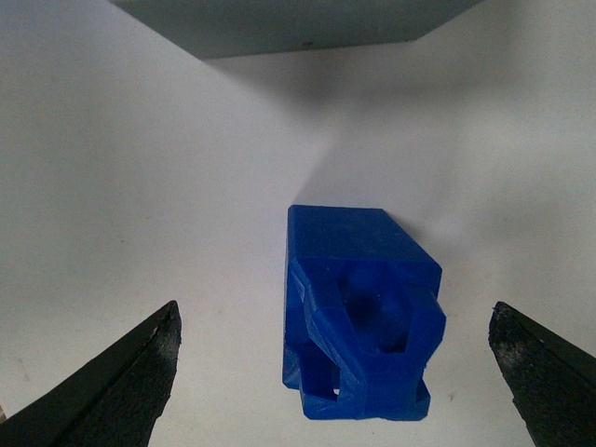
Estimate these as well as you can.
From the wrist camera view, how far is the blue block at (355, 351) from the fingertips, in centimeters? 1.5 cm
